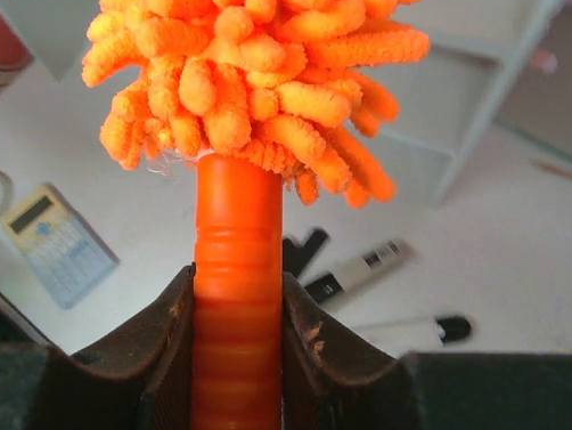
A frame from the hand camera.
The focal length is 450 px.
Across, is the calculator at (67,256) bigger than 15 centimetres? no
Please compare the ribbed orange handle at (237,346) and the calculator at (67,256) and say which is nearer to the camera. the ribbed orange handle
